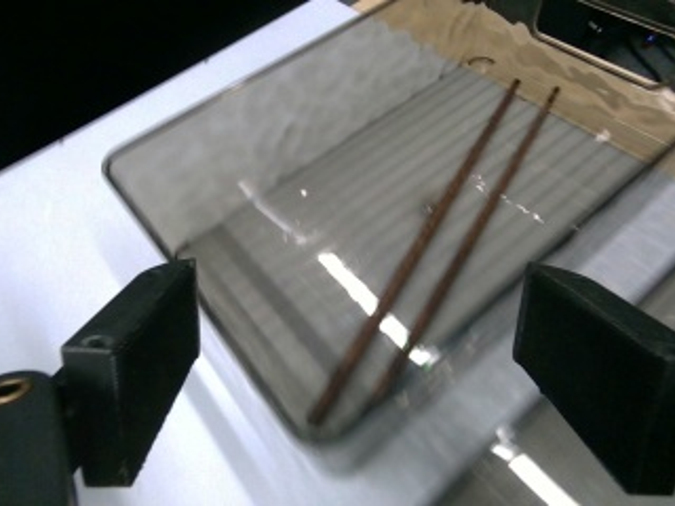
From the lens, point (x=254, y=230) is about 26.1 centimeters away.
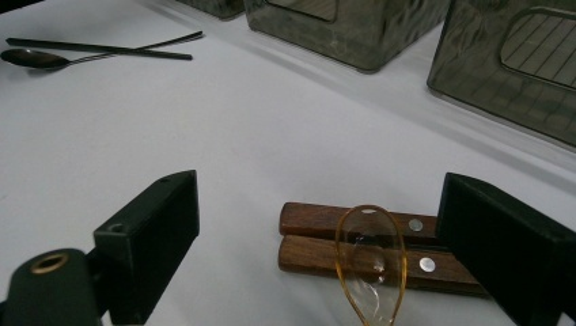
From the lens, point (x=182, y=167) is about 18.4 centimeters away.
